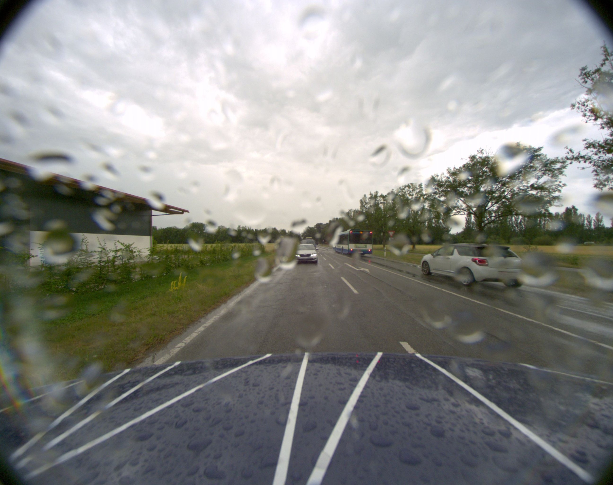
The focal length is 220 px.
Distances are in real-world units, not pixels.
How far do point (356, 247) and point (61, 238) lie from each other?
28.7 meters

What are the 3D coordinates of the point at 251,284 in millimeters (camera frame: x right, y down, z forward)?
(-2237, 1584, 8604)

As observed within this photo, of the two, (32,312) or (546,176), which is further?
(546,176)

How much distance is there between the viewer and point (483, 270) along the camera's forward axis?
6.48 m

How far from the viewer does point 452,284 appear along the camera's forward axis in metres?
8.06

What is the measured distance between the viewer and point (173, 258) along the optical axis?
1236 centimetres

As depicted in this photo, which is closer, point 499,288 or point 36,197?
point 499,288

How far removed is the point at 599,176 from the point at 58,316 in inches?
985

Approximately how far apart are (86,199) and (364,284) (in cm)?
3078

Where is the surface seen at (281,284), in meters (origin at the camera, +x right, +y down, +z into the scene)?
(-1.06, 1.58, 8.64)

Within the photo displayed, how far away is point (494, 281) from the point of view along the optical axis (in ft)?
19.7

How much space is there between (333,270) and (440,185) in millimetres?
17145

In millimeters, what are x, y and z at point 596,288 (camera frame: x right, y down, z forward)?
(10606, 1610, 7902)

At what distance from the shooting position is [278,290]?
7597mm

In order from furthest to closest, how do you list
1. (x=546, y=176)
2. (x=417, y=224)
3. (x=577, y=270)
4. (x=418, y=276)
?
(x=417, y=224)
(x=546, y=176)
(x=577, y=270)
(x=418, y=276)

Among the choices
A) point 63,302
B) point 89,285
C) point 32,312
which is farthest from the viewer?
point 89,285

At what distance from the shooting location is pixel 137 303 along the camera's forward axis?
7332 millimetres

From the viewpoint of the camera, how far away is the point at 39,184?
18.9 m

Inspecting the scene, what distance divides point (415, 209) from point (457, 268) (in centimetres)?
2962

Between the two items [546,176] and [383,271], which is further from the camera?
[546,176]

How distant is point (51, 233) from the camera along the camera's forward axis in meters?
20.0

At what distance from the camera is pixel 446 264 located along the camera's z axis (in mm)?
8186

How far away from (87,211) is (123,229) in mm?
4909
